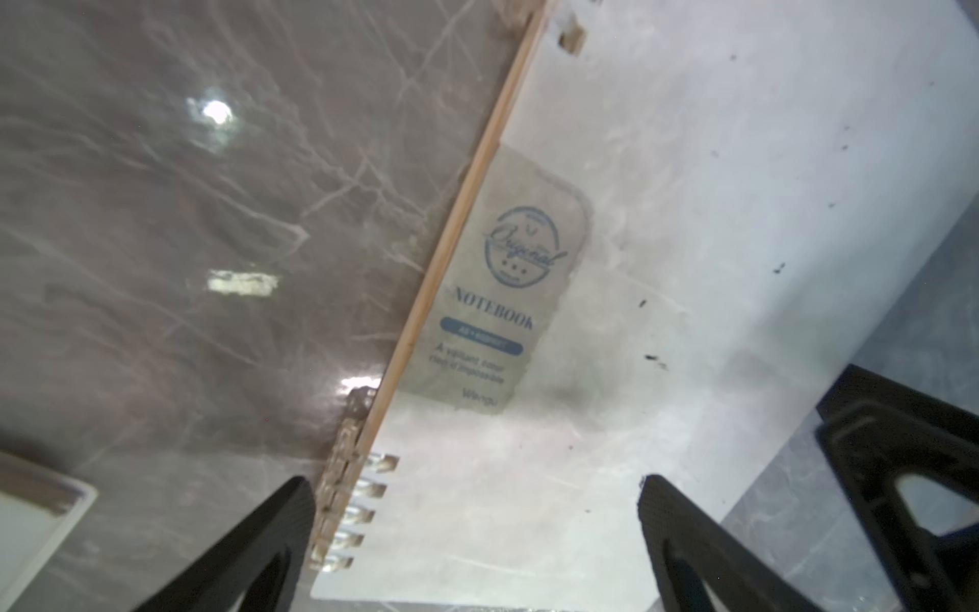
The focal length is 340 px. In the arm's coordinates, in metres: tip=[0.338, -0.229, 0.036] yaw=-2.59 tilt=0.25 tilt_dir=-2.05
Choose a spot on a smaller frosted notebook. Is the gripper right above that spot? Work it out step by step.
Smaller frosted notebook: at (508, 275)
Going straight down, the gripper lands at: (466, 443)
Gap right in the image ≈ 0.013 m
Gap up in the image ≈ 0.053 m
Image right, in the arm's axes = (cos(yaw), sin(yaw)) = (cos(-2.59), sin(-2.59)) = (-0.852, -0.524)
Image up, in the arm's axes = (-sin(yaw), cos(yaw)) = (0.524, -0.852)
Move = gap right × image right + gap up × image up = 0.013 × (-0.852, -0.524) + 0.053 × (0.524, -0.852) = (0.017, -0.052) m
Goal = tip + move = (0.338, -0.229) + (0.017, -0.052) = (0.355, -0.281) m
Length of the move = √(0.017² + (-0.052)²) = 0.055 m
Lined up (within 0.02 m)? 0.055 ≥ 0.02, so no
